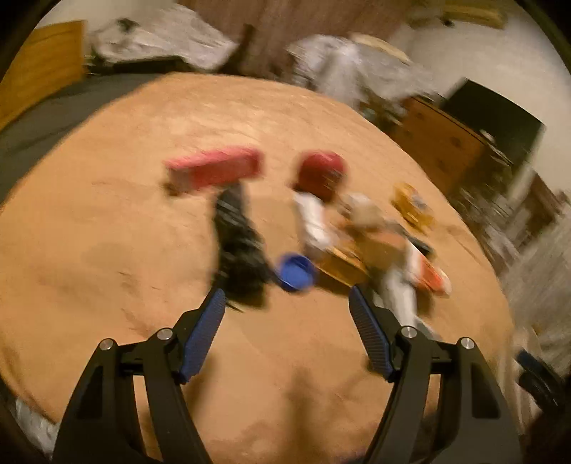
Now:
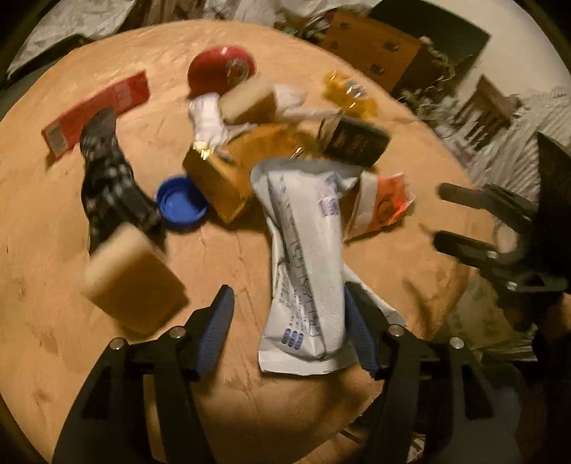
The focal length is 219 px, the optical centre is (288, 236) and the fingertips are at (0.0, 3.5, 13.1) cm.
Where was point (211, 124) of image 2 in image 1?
[323, 227]
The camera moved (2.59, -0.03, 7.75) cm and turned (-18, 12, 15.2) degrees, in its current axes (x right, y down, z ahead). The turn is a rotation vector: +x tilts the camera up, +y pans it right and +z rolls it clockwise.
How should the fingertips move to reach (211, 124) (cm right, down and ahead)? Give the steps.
Match in image 1: (323, 227)
Lens distortion: too large to triangulate
Depth by eye ≈ 14.7 cm
Right of the camera ≈ -6.0 cm
Down from the camera ≈ -8.6 cm
Offset = (right, down, depth) − fingertips = (-6.0, -8.6, 14.7) − (0.0, 3.5, 13.1) = (-6.0, -12.1, 1.6) cm
If I closed now, would that point be between the fingertips? no
